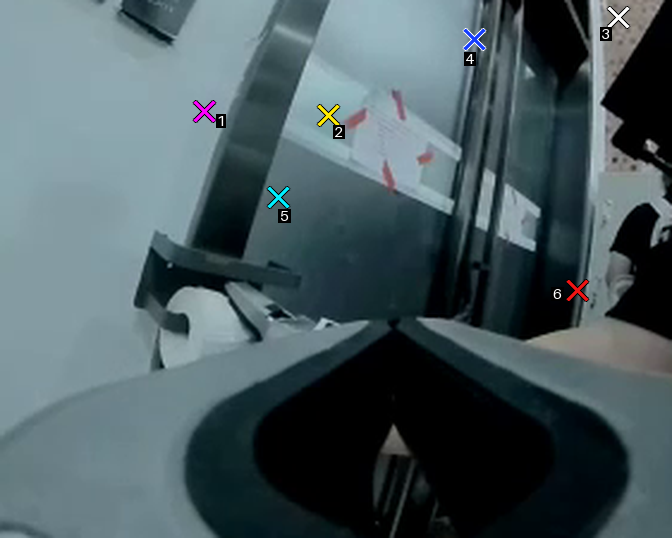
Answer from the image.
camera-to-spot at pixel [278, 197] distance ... 792 millimeters.
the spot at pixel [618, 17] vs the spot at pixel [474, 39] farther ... The spot at pixel [618, 17].
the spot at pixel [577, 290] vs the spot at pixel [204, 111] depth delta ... 1253 millimeters.
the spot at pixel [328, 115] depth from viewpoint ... 829 millimeters.
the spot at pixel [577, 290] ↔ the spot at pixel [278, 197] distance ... 1723 millimeters.
